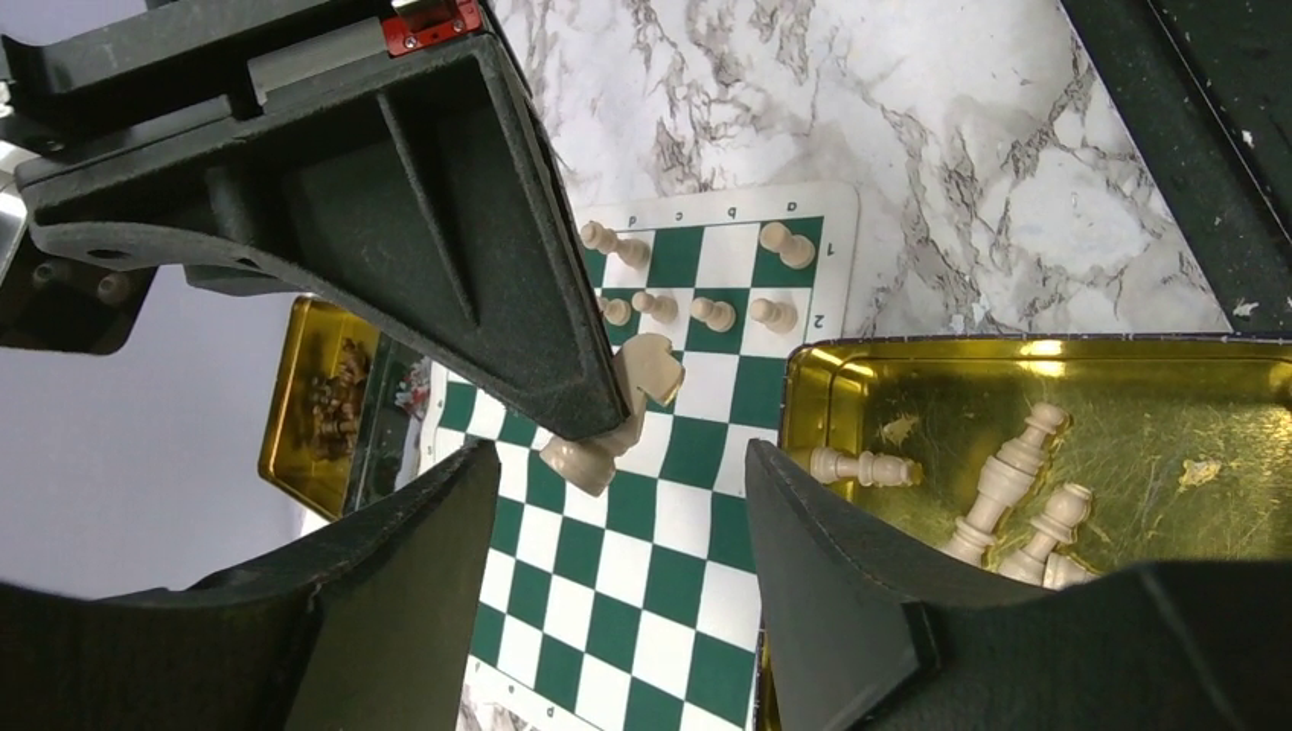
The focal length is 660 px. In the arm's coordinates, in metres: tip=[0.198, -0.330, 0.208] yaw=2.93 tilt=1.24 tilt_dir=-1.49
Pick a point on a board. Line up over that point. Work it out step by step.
Board: at (616, 620)
Where the gripper would land: (620, 456)
Offset right in the picture: about -0.176 m
Offset up in the picture: about -0.060 m
Picture right, in the arm's axes = (cos(yaw), sin(yaw)) = (cos(2.93), sin(2.93)) = (-0.978, 0.210)
Picture up, in the arm's axes = (-sin(yaw), cos(yaw)) = (-0.210, -0.978)
Move = offset right * picture right + offset up * picture up = -0.176 * (-0.978, 0.210) + (-0.060) * (-0.210, -0.978) = (0.185, 0.022) m
Goal = tip + move = (0.198, -0.330) + (0.185, 0.022) = (0.383, -0.308) m
Distance to move = sqrt(0.185^2 + 0.022^2) = 0.186 m
Already lined up (within 0.02 m)? 0.186 >= 0.02, so no
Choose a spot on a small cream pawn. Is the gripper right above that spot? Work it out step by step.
Small cream pawn: at (782, 242)
Where the gripper would land: (620, 456)
Offset right in the picture: about -0.038 m, after correcting for the viewing angle (in raw pixels, the point is right of the landing spot)
Offset up in the picture: about 0.121 m
Picture right, in the arm's axes = (cos(yaw), sin(yaw)) = (cos(2.93), sin(2.93)) = (-0.978, 0.210)
Picture up, in the arm's axes = (-sin(yaw), cos(yaw)) = (-0.210, -0.978)
Move = offset right * picture right + offset up * picture up = -0.038 * (-0.978, 0.210) + 0.121 * (-0.210, -0.978) = (0.012, -0.126) m
Goal = tip + move = (0.198, -0.330) + (0.012, -0.126) = (0.210, -0.456) m
Distance to move = sqrt(0.012^2 + (-0.126)^2) = 0.127 m
Lined up (within 0.02 m)? 0.127 >= 0.02, so no
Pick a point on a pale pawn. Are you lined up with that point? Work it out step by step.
Pale pawn: at (657, 305)
Where the gripper would land: (620, 456)
Offset right in the picture: about -0.127 m, after correcting for the viewing angle (in raw pixels, the point is right of the landing spot)
Offset up in the picture: about 0.115 m
Picture right, in the arm's axes = (cos(yaw), sin(yaw)) = (cos(2.93), sin(2.93)) = (-0.978, 0.210)
Picture up, in the arm's axes = (-sin(yaw), cos(yaw)) = (-0.210, -0.978)
Move = offset right * picture right + offset up * picture up = -0.127 * (-0.978, 0.210) + 0.115 * (-0.210, -0.978) = (0.100, -0.139) m
Goal = tip + move = (0.198, -0.330) + (0.100, -0.139) = (0.298, -0.469) m
Distance to move = sqrt(0.100^2 + (-0.139)^2) = 0.171 m
Lined up (within 0.02 m)? 0.171 >= 0.02, so no
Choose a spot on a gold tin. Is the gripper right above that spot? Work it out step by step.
Gold tin: at (1172, 442)
Where the gripper would land: (620, 456)
Offset right in the picture: about 0.093 m
Offset up in the picture: about 0.015 m
Picture right, in the arm's axes = (cos(yaw), sin(yaw)) = (cos(2.93), sin(2.93)) = (-0.978, 0.210)
Picture up, in the arm's axes = (-sin(yaw), cos(yaw)) = (-0.210, -0.978)
Move = offset right * picture right + offset up * picture up = 0.093 * (-0.978, 0.210) + 0.015 * (-0.210, -0.978) = (-0.094, 0.005) m
Goal = tip + move = (0.198, -0.330) + (-0.094, 0.005) = (0.104, -0.325) m
Distance to move = sqrt((-0.094)^2 + 0.005^2) = 0.094 m
Lined up (within 0.02 m)? 0.094 >= 0.02, so no
